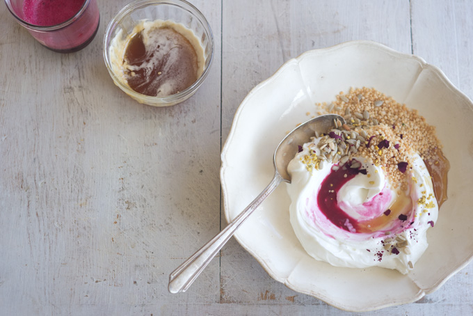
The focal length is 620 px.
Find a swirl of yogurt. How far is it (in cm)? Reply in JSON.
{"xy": [361, 212], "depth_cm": 47.4}
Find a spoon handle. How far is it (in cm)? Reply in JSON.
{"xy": [213, 245], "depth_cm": 44.1}
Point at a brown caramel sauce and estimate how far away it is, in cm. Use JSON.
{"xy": [160, 62], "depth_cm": 49.9}
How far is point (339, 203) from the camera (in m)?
0.475
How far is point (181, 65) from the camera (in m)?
0.501
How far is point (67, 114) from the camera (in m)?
0.505
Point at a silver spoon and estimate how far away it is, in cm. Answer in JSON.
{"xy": [280, 175], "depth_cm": 47.5}
